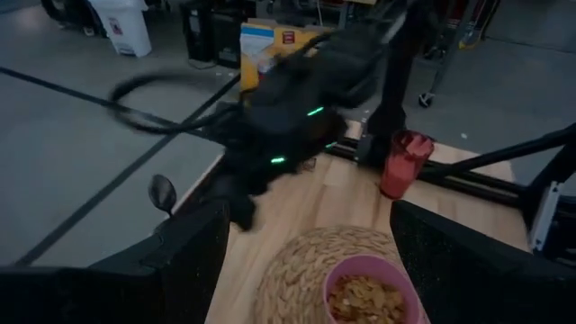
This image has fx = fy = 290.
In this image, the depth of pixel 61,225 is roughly 5.3 ft.
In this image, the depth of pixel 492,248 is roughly 0.2 ft.
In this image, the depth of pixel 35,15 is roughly 13.0 ft.
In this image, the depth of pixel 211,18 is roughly 9.7 ft.
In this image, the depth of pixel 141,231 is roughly 5.3 ft.
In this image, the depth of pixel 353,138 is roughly 2.9 ft.
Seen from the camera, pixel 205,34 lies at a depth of 10.1 ft.
